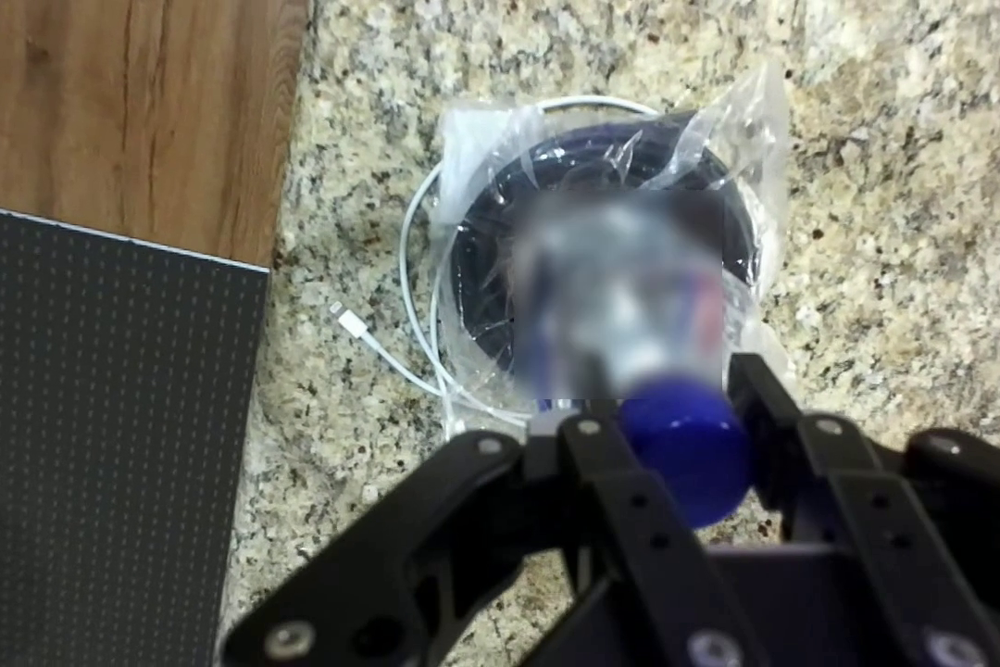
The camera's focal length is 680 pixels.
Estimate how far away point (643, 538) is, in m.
0.090
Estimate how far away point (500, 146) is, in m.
0.286
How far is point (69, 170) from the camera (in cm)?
110.0
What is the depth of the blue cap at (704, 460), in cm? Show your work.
Physical size: about 3.3 cm
Endpoints: (649, 385), (737, 505)
Size in pixels = sqrt((737 - 649)^2 + (505 - 385)^2) = 149 px
Distance = focal length * physical size / size in pixels = 680 * 3.3 / 149 = 15.1 cm
